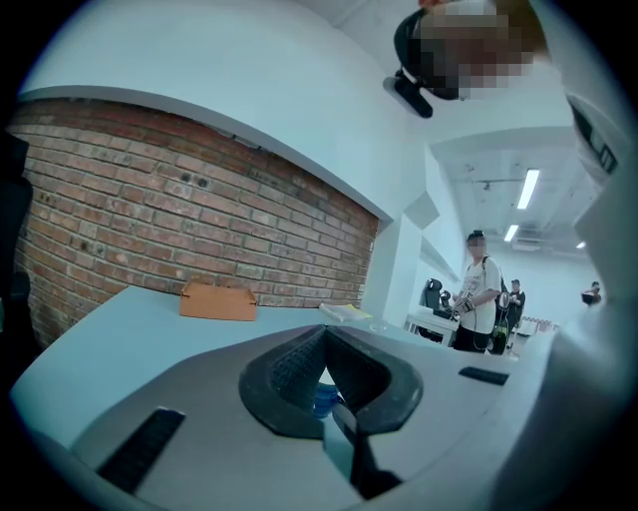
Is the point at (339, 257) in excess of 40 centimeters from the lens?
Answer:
Yes.
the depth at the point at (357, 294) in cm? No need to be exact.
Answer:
100
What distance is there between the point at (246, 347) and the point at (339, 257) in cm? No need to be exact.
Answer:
82
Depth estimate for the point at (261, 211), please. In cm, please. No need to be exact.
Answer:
60
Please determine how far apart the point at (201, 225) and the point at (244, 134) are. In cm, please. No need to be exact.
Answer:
38
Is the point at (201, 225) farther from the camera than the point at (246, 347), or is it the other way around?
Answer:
point at (201, 225)
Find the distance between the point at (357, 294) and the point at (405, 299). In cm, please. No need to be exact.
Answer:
40
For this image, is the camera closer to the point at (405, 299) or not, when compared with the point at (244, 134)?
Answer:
No.
